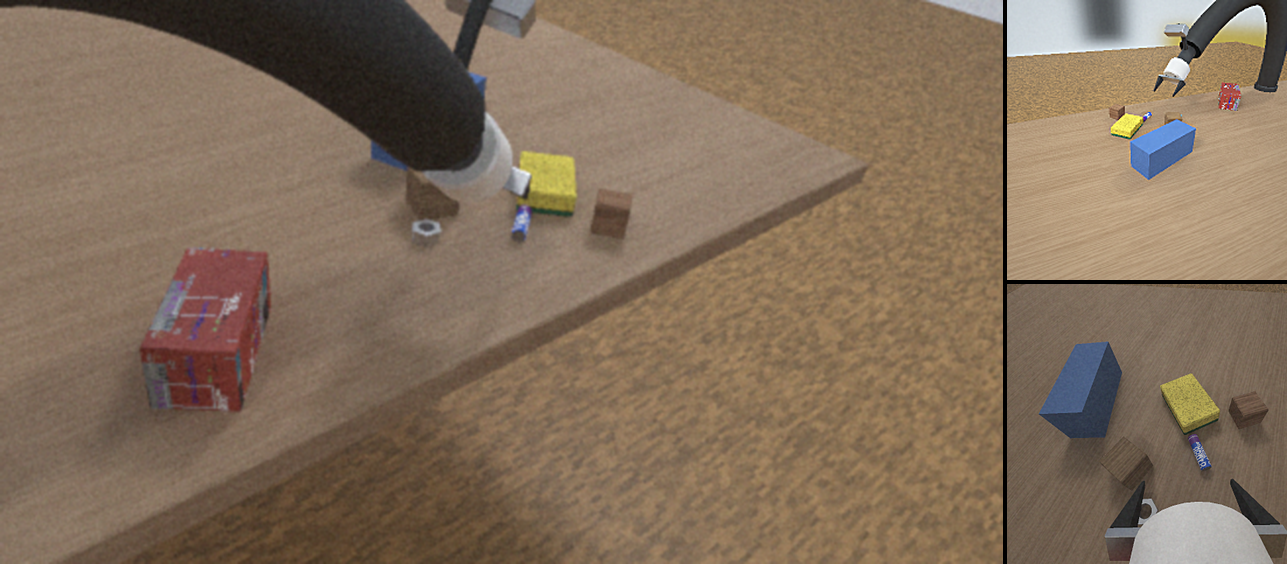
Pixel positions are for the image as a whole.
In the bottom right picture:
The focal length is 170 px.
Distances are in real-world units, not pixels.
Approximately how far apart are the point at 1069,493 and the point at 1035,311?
62.2cm

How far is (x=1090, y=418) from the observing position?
0.818 ft

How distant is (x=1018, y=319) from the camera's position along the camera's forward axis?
600mm

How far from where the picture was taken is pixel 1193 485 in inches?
8.47

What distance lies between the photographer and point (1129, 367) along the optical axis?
369 millimetres

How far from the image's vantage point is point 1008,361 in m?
0.473

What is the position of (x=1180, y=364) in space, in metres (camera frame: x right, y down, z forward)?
(0.070, -0.119, 0.340)

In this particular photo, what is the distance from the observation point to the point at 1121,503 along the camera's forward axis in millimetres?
227

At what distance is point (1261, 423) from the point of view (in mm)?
234

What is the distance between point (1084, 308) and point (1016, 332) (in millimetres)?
199

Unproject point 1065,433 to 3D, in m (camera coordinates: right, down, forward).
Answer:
(-0.118, 0.013, 0.288)

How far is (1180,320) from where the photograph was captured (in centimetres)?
42.6
